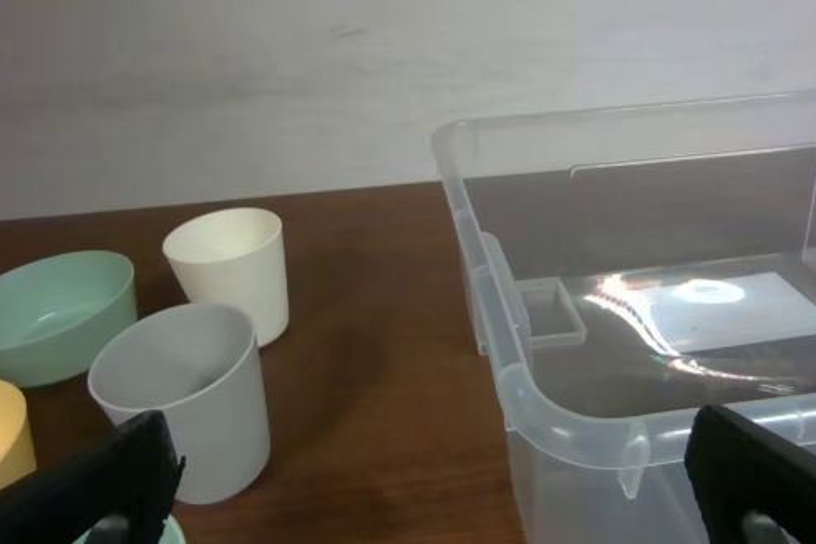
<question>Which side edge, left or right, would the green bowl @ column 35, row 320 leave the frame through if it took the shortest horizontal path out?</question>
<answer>left</answer>
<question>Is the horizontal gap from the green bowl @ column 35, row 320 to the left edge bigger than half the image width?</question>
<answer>no</answer>
